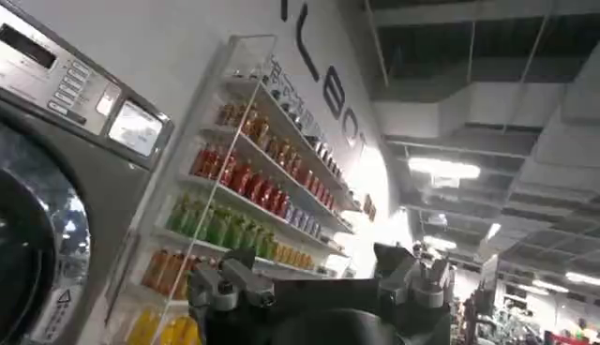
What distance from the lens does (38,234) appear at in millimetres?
476

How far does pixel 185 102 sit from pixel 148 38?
329 millimetres

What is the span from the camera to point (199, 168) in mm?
1610

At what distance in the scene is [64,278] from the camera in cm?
50.7

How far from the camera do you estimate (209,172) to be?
62.85 inches

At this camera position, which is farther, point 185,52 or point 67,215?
point 185,52

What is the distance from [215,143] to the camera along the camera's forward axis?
1.647 meters

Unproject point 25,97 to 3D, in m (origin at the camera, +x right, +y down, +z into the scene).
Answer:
(-0.376, -0.109, 0.415)

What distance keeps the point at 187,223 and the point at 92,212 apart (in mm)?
1046

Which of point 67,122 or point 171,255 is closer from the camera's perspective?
point 67,122

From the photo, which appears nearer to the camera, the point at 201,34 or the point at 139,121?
the point at 139,121

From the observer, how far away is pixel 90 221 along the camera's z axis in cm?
52.8

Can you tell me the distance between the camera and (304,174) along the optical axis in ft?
7.803

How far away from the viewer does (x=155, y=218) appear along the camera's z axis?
150.5 centimetres

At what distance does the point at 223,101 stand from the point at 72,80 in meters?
1.278

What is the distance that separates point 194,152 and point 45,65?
119.5 cm

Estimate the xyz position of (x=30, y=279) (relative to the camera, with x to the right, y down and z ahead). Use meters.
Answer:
(-0.434, 0.160, 0.488)

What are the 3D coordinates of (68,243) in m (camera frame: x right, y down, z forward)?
(-0.385, 0.106, 0.503)

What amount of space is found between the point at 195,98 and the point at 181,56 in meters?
0.214

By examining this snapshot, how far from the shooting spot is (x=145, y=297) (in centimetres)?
141.5

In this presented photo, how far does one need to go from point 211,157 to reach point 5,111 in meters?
1.229
